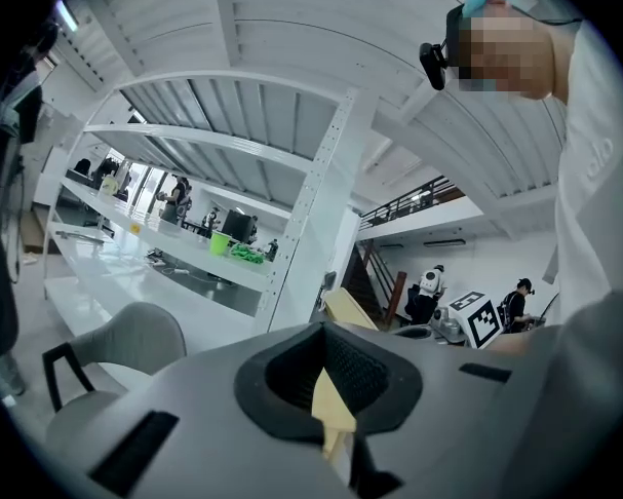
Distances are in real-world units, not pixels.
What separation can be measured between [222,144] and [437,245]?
15.985 feet

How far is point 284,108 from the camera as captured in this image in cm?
69.9

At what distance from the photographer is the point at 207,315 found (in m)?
0.802

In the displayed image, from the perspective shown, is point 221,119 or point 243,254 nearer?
point 243,254

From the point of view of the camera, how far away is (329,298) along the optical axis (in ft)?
1.034

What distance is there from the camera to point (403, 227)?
3.776 m

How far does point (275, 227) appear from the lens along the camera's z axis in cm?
474.4

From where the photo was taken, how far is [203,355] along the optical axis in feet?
0.200

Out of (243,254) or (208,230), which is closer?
(243,254)

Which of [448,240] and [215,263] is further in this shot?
[448,240]

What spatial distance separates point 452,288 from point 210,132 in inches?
186.51

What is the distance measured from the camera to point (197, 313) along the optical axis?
765 millimetres

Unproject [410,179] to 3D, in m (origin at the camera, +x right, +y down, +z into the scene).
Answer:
(2.938, -2.119, 3.912)

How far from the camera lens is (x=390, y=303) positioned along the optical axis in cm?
328.0

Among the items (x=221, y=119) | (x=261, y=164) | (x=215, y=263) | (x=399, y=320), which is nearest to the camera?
(x=215, y=263)

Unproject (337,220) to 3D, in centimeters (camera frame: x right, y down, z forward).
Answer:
(16.9, -19.4, 100.0)

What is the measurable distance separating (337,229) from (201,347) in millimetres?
977

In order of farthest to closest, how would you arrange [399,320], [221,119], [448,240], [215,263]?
[399,320], [448,240], [221,119], [215,263]

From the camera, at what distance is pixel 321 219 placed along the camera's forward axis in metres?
0.987

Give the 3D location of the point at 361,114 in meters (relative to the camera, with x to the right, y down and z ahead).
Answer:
(0.433, -1.196, 1.067)

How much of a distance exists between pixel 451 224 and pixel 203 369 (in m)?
3.760

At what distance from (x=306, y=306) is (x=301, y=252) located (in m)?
0.345

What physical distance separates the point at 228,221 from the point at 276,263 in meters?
2.582
